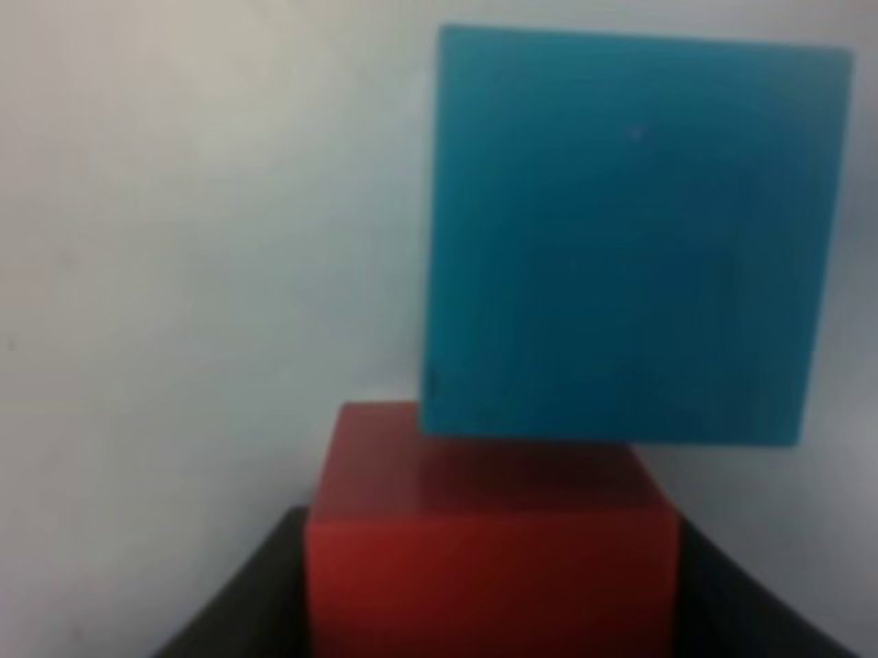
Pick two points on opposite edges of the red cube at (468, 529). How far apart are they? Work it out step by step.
True span ≈ 4.5 cm
Opposite edges: (306, 529), (679, 529)
Apparent span = 679 - 306 = 373 px
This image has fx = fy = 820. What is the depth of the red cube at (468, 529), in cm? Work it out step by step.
Distance = focal length * true span / apparent span = 820 * 4.5 / 373 = 9.9 cm
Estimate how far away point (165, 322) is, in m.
0.121
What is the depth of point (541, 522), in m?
0.098
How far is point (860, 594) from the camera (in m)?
0.093
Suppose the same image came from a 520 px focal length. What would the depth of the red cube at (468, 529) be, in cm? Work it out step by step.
Distance = focal length * true span / apparent span = 520 * 4.5 / 373 = 6.3 cm
